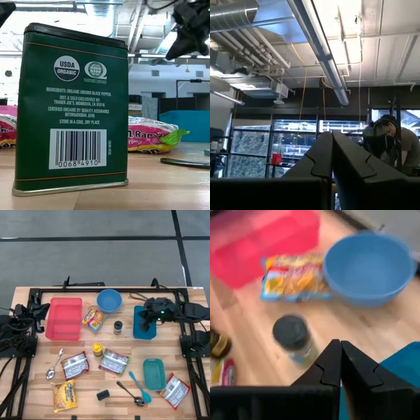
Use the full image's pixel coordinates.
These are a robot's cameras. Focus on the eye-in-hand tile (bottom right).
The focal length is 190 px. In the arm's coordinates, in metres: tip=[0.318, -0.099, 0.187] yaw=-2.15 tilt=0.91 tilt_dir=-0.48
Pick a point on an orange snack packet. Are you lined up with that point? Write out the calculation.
Orange snack packet: at (294, 276)
Where the gripper would land, going straight down: (347, 398)
Error right in the picture ≈ -0.084 m
Error up in the picture ≈ 0.204 m
Picture right, in the arm's axes = (cos(yaw), sin(yaw)) = (cos(-2.15), sin(-2.15)) = (-0.547, -0.837)
Picture up, in the arm's axes = (-sin(yaw), cos(yaw)) = (0.837, -0.547)
Move = error right * picture right + error up * picture up = -0.084 * (-0.547, -0.837) + 0.204 * (0.837, -0.547) = (0.217, -0.041) m
New position = tip + move = (0.318, -0.099) + (0.217, -0.041) = (0.535, -0.140) m
Distance to move = sqrt(0.217^2 + (-0.041)^2) = 0.221 m
Lined up (within 0.02 m)? 0.221 >= 0.02, so no
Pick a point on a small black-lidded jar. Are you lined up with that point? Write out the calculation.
Small black-lidded jar: at (291, 336)
Where the gripper would land, going straight down: (347, 398)
Error right in the picture ≈ -0.062 m
Error up in the picture ≈ 0.058 m
Picture right, in the arm's axes = (cos(yaw), sin(yaw)) = (cos(-2.15), sin(-2.15)) = (-0.547, -0.837)
Picture up, in the arm's axes = (-sin(yaw), cos(yaw)) = (0.837, -0.547)
Move = error right * picture right + error up * picture up = -0.062 * (-0.547, -0.837) + 0.058 * (0.837, -0.547) = (0.082, 0.020) m
New position = tip + move = (0.318, -0.099) + (0.082, 0.020) = (0.400, -0.079) m
Distance to move = sqrt(0.082^2 + 0.020^2) = 0.084 m
Lined up (within 0.02 m)? 0.084 >= 0.02, so no
